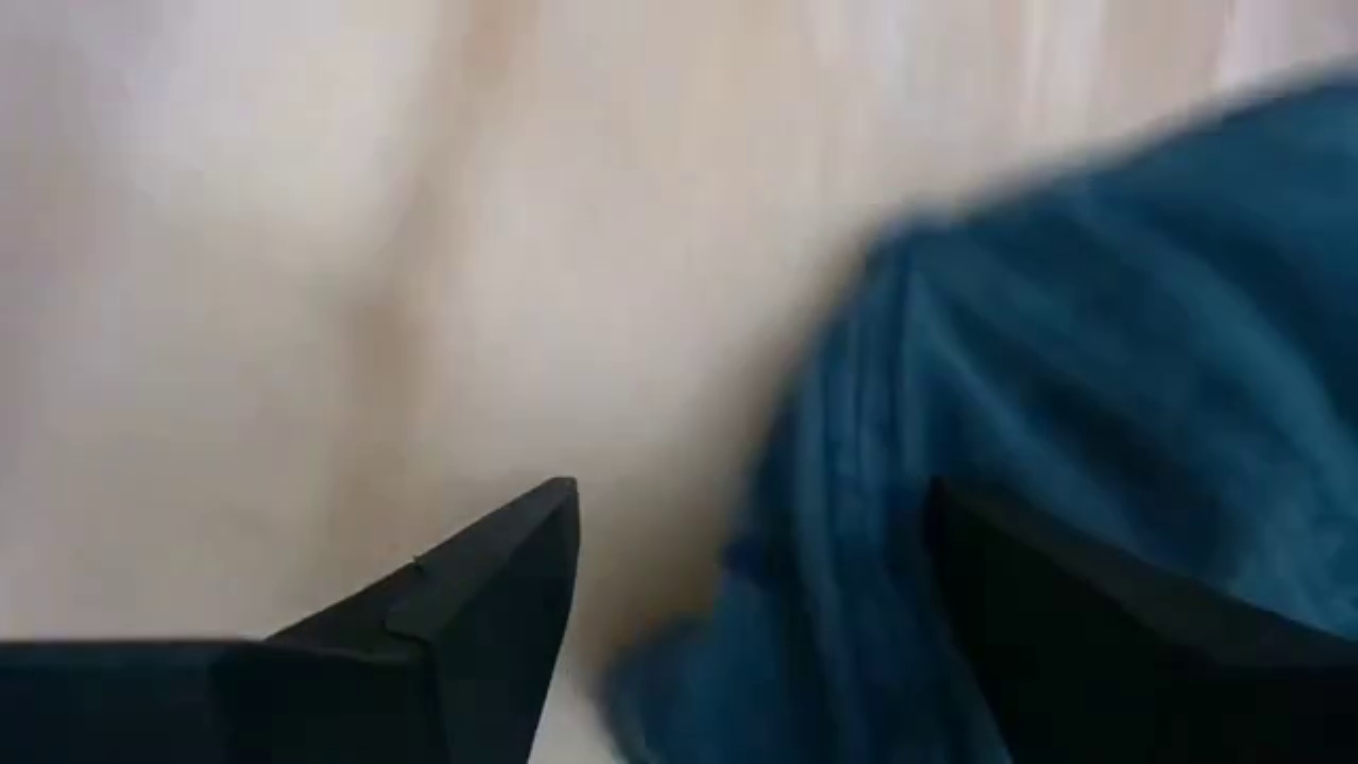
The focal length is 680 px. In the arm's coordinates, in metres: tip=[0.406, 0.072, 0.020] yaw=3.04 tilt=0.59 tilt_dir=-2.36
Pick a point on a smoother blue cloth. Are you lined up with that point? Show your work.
Smoother blue cloth: at (1087, 353)
Spot straight below the gripper: (696, 493)
Gap right in the picture ≈ 0.068 m
Gap up in the picture ≈ 0.027 m
Picture right, in the arm's axes = (cos(yaw), sin(yaw)) = (cos(3.04), sin(3.04)) = (-0.995, 0.101)
Picture up, in the arm's axes = (-sin(yaw), cos(yaw)) = (-0.101, -0.995)
Move = gap right × picture right + gap up × picture up = 0.068 × (-0.995, 0.101) + 0.027 × (-0.101, -0.995) = (-0.070, -0.020) m
Target = tip + move = (0.406, 0.072) + (-0.070, -0.020) = (0.336, 0.052) m
Length of the move = √((-0.070)² + (-0.020)²) = 0.073 m
Lined up (within 0.02 m)? 0.073 ≥ 0.02, so no
